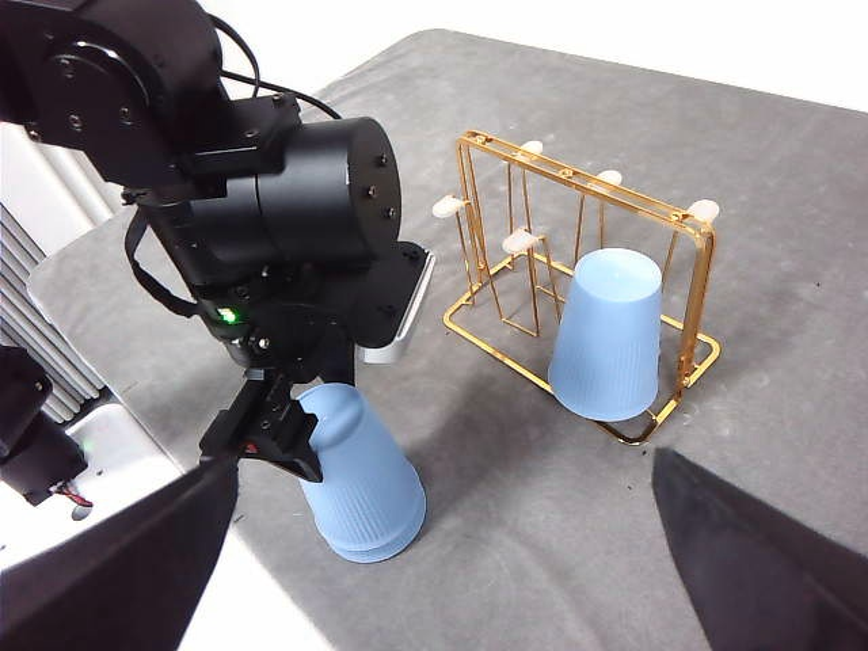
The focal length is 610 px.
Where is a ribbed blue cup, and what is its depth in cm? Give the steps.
Pixel: (369, 498)
Edges: (304, 491), (402, 452)
Span in pixels = √((402 − 304)² + (491 − 452)²) = 105 px
Actual span ≈ 7.3 cm
Depth = focal length × actual span ÷ span in pixels = 610 × 7.3 ÷ 105 = 42.4 cm
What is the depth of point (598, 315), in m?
0.395
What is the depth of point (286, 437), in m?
0.343
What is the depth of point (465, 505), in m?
0.474
